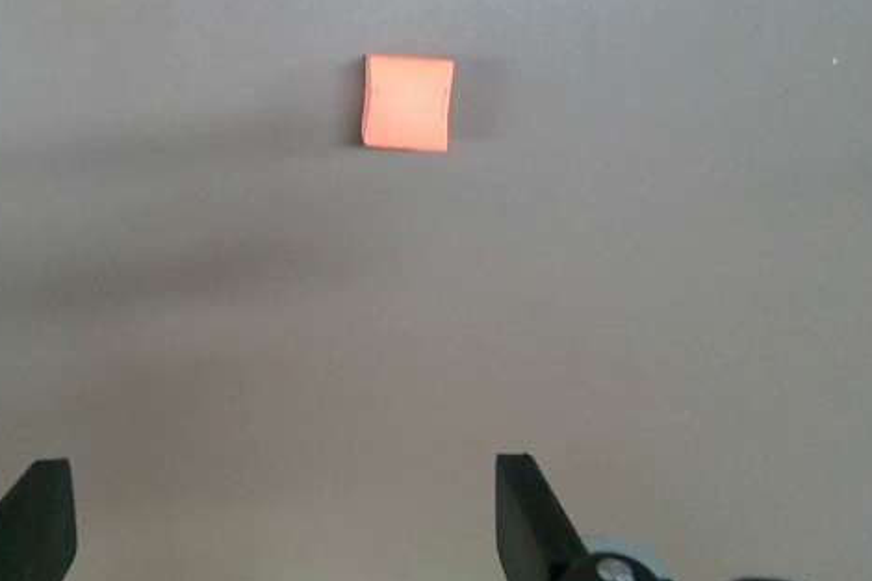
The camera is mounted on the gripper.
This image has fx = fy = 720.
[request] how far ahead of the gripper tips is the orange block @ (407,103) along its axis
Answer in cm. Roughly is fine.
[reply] Around 37 centimeters to go.
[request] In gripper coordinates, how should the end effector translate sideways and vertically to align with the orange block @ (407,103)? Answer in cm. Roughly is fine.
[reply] You'd move 7 centimeters to the right and 9 centimeters up.
